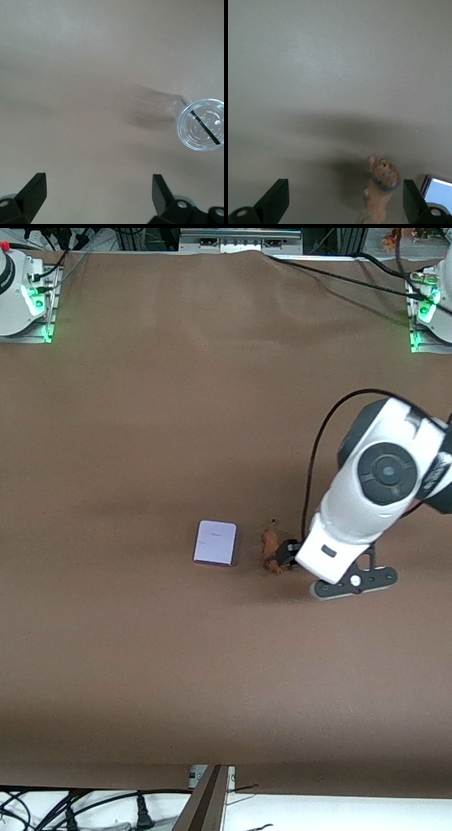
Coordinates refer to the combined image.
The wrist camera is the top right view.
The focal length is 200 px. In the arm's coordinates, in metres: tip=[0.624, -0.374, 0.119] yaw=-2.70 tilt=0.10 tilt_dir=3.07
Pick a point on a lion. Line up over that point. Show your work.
Lion: pixel (380, 196)
Going straight down, the gripper lands at: (344, 141)
Gap right in the image ≈ 0.042 m
Gap up in the image ≈ -0.058 m
Image right, in the arm's axes = (cos(yaw), sin(yaw)) = (cos(-2.70), sin(-2.70)) = (-0.904, -0.427)
Image up, in the arm's axes = (-sin(yaw), cos(yaw)) = (0.427, -0.904)
Move = gap right × image right + gap up × image up = 0.042 × (-0.904, -0.427) + (-0.058) × (0.427, -0.904) = (-0.063, 0.034) m
New position = tip + move = (0.624, -0.374) + (-0.063, 0.034) = (0.561, -0.340) m
Length of the move = √((-0.063)² + 0.034²) = 0.072 m
Lined up before the move (within 0.02 m)? 0.072 ≥ 0.02, so no
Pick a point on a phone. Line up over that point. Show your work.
Phone: pixel (448, 196)
Going straight down, the gripper lands at: (344, 141)
Gap right in the image ≈ 0.155 m
Gap up in the image ≈ -0.090 m
Image right, in the arm's axes = (cos(yaw), sin(yaw)) = (cos(-2.70), sin(-2.70)) = (-0.904, -0.427)
Image up, in the arm's axes = (-sin(yaw), cos(yaw)) = (0.427, -0.904)
Move = gap right × image right + gap up × image up = 0.155 × (-0.904, -0.427) + (-0.090) × (0.427, -0.904) = (-0.179, 0.015) m
New position = tip + move = (0.624, -0.374) + (-0.179, 0.015) = (0.445, -0.359) m
Length of the move = √((-0.179)² + 0.015²) = 0.180 m
Lined up before the move (within 0.02 m)? 0.180 ≥ 0.02, so no
